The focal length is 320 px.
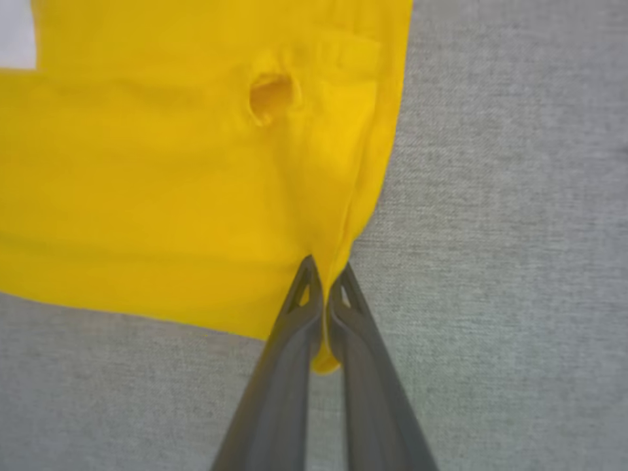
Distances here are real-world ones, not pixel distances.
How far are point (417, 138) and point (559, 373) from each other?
95 mm

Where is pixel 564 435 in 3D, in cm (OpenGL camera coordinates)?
(9.0, -7.2, -11.3)

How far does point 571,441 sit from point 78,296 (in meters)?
0.191

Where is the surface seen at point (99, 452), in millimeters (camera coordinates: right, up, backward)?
(-93, -94, -136)

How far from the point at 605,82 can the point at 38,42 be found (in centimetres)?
20.8

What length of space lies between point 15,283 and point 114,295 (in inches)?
1.71

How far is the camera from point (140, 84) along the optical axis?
0.117 m

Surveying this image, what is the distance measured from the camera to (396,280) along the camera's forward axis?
0.113 m

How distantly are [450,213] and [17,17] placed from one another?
7.17 inches

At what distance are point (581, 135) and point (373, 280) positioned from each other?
0.085m

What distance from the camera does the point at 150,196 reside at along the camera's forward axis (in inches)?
4.62

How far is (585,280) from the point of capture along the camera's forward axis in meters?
0.109

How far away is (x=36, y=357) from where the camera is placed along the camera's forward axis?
0.425ft

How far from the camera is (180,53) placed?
0.115 m

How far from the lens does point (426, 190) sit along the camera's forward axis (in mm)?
111

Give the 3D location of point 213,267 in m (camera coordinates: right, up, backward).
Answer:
(-0.036, -0.012, -0.116)

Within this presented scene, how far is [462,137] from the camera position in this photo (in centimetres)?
10.9

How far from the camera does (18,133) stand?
4.72 inches
